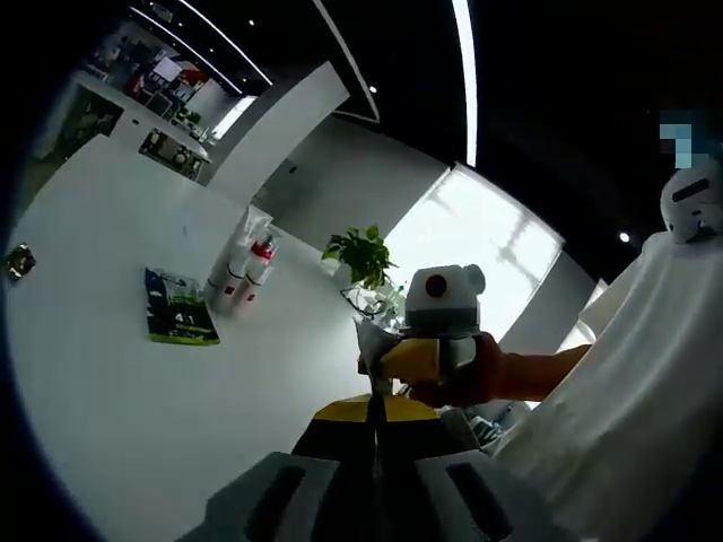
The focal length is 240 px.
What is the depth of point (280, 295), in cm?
61.2
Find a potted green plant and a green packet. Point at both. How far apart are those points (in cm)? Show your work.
Potted green plant: at (363, 251), depth: about 120.8 cm
Green packet: at (179, 318), depth: about 25.0 cm
Offset in the image plane: about 31.2 cm
Depth offset = 120.8 - 25.0 = 95.8 cm
Total distance = sqrt(offset in the image plane^2 + depth offset^2) = sqrt(31.2^2 + 95.8^2) = 100.8 cm
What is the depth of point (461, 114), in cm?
203.4
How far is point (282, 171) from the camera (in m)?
3.149
